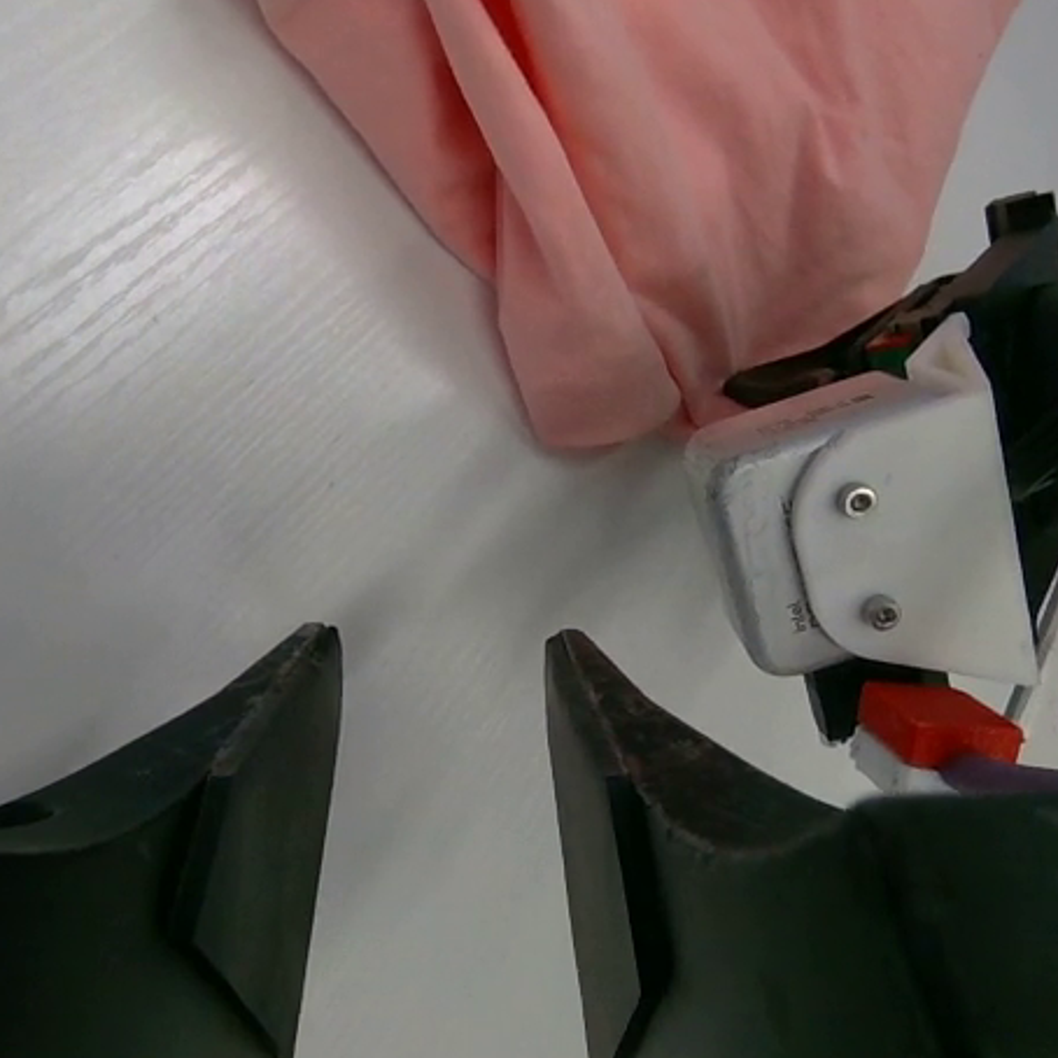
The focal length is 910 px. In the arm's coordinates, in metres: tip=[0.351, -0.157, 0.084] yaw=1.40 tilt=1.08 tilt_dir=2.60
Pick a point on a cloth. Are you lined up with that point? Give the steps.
Cloth: at (688, 166)
Where the gripper would land if lowered vertically: (276, 634)
Offset right in the image ≈ 0.107 m
Offset up in the image ≈ 0.129 m
Image right, in the arm's axes = (cos(yaw), sin(yaw)) = (cos(1.40), sin(1.40)) = (0.170, 0.985)
Image up, in the arm's axes = (-sin(yaw), cos(yaw)) = (-0.985, 0.170)
Move = offset right × image right + offset up × image up = 0.107 × (0.170, 0.985) + 0.129 × (-0.985, 0.170) = (-0.109, 0.127) m
Goal = tip + move = (0.351, -0.157) + (-0.109, 0.127) = (0.242, -0.030) m
Length of the move = √((-0.109)² + 0.127²) = 0.167 m
Lined up (within 0.02 m)? 0.167 ≥ 0.02, so no
